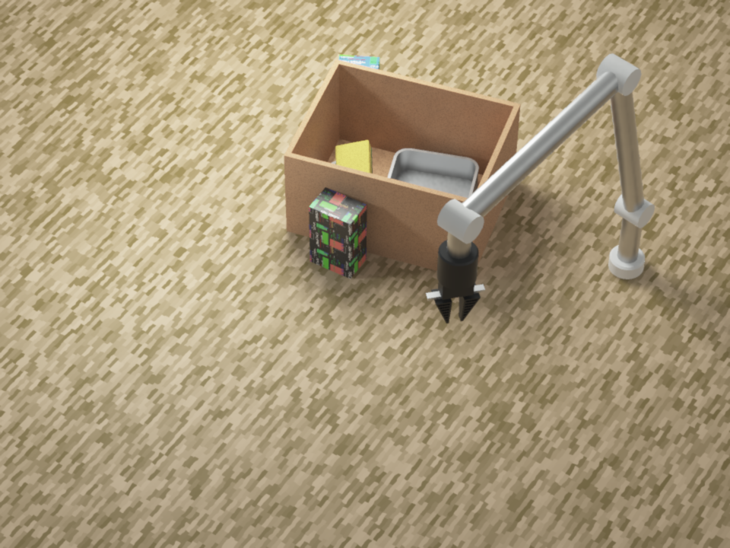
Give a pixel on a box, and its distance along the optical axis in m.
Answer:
(338, 232), 4.081 m

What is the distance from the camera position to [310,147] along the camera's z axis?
13.849 ft

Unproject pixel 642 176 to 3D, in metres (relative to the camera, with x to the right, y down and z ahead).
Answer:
(0.588, -0.207, 4.361)

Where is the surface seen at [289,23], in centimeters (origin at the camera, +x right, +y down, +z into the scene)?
(-17.2, -56.7, 468.0)

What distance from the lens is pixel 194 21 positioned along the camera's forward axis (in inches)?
184.42

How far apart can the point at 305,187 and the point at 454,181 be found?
0.371 metres

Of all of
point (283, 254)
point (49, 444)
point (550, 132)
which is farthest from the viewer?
point (283, 254)

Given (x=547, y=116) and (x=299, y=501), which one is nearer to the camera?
(x=299, y=501)

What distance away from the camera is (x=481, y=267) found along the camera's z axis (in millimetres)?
4186

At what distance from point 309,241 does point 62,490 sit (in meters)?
0.729

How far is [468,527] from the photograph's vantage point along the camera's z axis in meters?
3.761

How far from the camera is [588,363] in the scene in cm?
401.9

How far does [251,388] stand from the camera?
3.974 m

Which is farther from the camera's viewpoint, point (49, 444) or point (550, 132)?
point (49, 444)

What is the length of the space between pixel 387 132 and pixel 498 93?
0.312 m

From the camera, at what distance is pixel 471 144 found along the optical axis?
430.4cm

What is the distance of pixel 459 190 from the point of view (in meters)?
4.323

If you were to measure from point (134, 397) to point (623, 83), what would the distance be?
111.3cm
